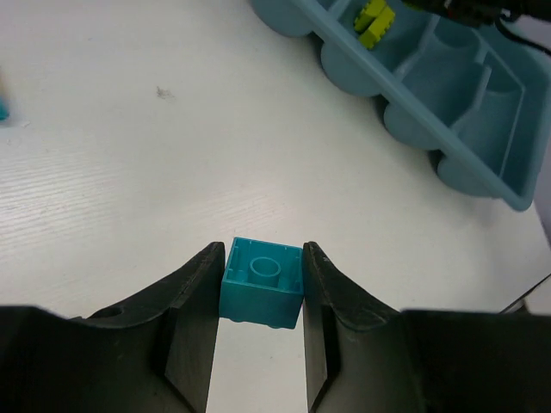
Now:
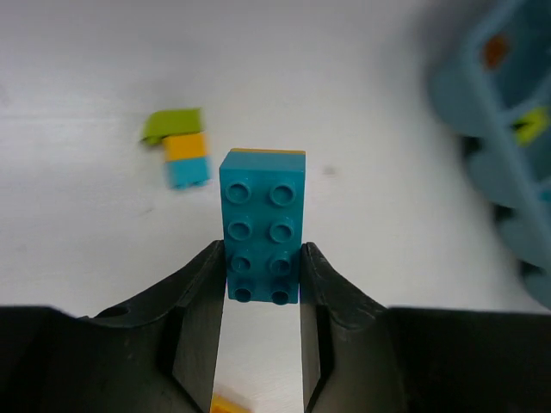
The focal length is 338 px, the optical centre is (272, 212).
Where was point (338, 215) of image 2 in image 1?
[184, 133]
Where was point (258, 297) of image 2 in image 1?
moved
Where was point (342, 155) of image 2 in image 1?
[171, 76]
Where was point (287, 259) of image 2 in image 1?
moved
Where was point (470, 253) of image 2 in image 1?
[364, 154]
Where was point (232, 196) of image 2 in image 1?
moved
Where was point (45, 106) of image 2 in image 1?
out of view
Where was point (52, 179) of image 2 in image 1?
out of view
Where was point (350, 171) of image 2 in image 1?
[186, 90]
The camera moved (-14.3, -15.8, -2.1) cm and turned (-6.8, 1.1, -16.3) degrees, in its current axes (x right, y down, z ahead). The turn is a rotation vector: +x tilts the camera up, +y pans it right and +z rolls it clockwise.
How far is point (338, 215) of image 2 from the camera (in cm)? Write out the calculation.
Same point in image 1: (184, 133)
Lens distortion: small
Without the rotation = (184, 133) rotated by (6.8, -1.1, 16.3) degrees = (206, 65)
Disparity in y = 65 - 215 = -150 px
Pixels from centre = 65 - 212 = -147 px
Depth = (focal length * move down - pixels from centre * move ahead) / disparity = (338 * (-15.8) - (-147) * (-2.1)) / (-150) = (-5340.4 - 308.7) / (-150) = -5649.1 / (-150) = 37.7 cm
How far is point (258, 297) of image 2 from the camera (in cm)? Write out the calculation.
Same point in image 1: it moved, so can't triangulate
Depth ≈ 14.7 cm
